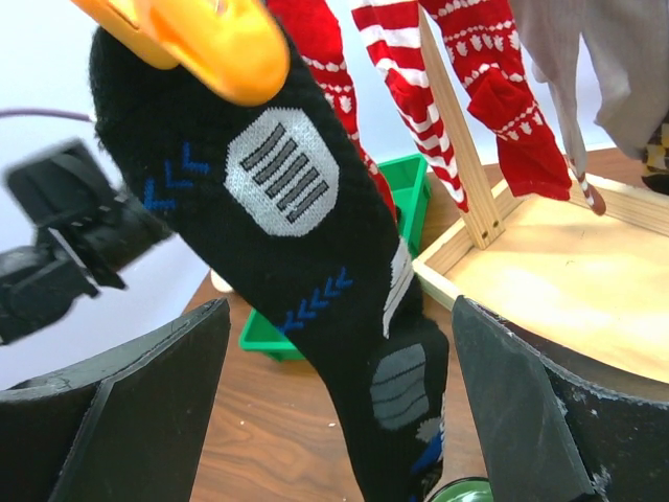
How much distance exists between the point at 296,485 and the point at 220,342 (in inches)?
16.88

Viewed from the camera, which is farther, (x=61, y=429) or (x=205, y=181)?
(x=205, y=181)

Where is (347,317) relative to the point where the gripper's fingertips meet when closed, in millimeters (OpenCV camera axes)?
(4, 12, 57)

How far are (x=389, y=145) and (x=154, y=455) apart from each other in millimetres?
753

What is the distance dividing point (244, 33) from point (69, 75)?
0.761 meters

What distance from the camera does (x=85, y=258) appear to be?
34.1 cm

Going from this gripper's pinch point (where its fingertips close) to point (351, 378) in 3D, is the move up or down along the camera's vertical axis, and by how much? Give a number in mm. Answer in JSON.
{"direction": "down", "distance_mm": 48}

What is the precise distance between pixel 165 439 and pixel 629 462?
9.3cm

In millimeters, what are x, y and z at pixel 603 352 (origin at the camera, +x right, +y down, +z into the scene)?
(267, 98, 416)

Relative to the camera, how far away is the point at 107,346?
0.744 m

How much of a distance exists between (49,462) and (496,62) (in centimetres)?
37.6

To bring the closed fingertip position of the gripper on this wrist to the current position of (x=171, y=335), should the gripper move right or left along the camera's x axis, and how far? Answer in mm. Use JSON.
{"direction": "left", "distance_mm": 42}

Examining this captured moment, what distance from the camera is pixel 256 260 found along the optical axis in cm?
17.0

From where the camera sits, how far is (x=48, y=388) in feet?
0.223

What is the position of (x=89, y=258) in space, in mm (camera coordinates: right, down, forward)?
(-214, 1, 343)

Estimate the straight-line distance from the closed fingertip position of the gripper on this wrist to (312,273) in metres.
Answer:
0.040

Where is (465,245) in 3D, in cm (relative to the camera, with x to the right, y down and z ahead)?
(17.1, -1.7, 57.4)

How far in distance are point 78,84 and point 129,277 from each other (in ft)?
1.171

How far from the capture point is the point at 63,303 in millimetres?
339

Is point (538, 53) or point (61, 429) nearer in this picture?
point (61, 429)

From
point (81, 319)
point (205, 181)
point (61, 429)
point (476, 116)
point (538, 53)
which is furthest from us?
point (81, 319)

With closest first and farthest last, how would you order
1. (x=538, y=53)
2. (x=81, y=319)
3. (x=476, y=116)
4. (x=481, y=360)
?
(x=481, y=360), (x=538, y=53), (x=476, y=116), (x=81, y=319)

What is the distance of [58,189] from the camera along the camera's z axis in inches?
12.81

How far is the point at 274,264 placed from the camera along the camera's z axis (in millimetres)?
174

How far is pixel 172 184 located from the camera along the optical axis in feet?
0.476

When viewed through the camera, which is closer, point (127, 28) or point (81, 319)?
point (127, 28)

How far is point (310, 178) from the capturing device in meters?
0.166
